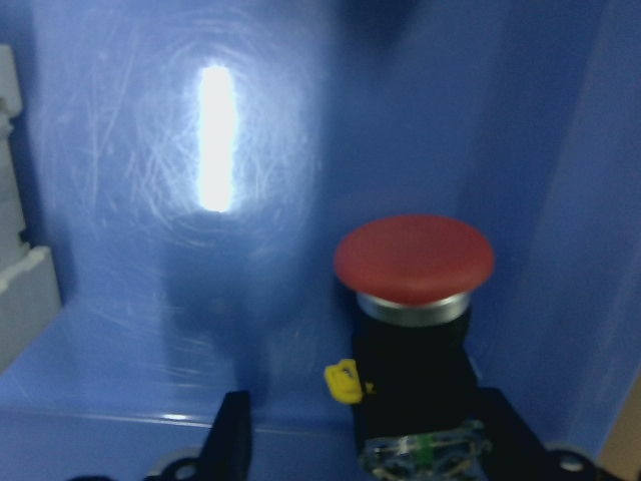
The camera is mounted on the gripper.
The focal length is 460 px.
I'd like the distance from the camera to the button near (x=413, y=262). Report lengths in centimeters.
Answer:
11.3 centimeters
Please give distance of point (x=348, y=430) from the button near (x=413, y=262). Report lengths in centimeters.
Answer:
7.9 centimeters
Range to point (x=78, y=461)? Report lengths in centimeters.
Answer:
14.6 centimeters
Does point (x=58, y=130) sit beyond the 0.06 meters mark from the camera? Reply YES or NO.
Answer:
YES
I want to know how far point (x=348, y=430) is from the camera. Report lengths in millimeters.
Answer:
163 millimeters
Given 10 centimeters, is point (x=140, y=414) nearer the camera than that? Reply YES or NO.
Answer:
NO
